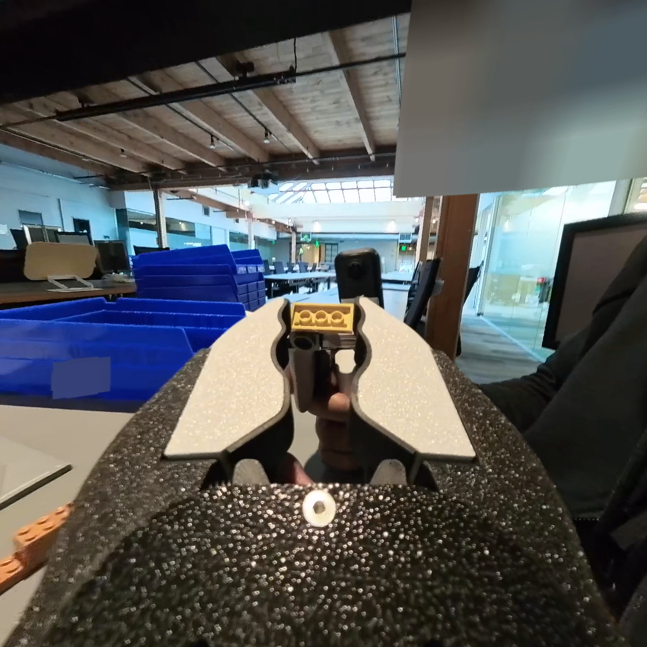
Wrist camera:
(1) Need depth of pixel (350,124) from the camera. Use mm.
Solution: 4801 millimeters
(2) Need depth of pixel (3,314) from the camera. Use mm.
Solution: 367 millimeters
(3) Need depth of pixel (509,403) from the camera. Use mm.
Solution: 310 millimeters
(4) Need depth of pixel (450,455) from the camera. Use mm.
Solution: 62 millimeters
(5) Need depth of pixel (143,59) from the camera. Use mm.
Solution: 2080 millimeters
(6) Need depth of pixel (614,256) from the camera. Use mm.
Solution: 573 millimeters
